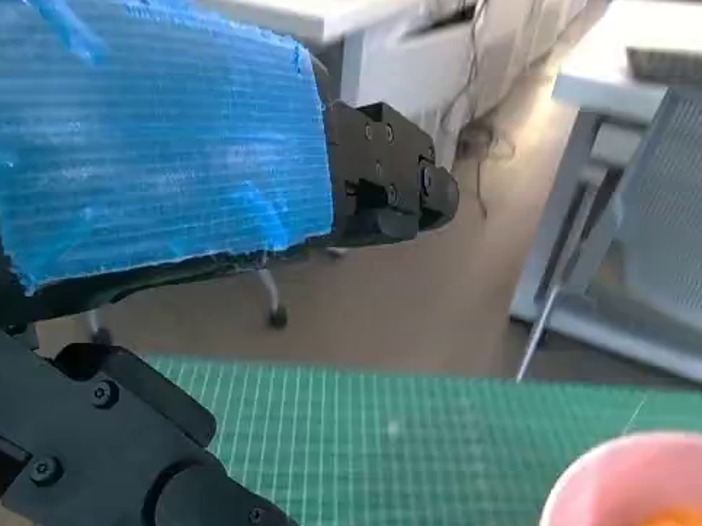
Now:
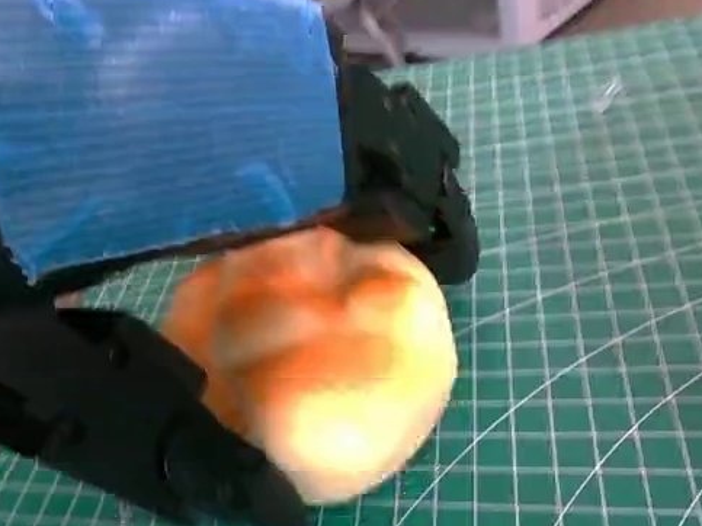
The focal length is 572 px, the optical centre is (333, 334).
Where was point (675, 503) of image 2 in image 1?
out of view
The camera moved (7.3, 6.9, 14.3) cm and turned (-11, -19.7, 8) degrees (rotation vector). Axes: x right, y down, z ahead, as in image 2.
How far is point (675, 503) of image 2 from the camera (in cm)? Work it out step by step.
In image 1: out of view, so can't triangulate
Estimated depth ≈ 12.8 cm
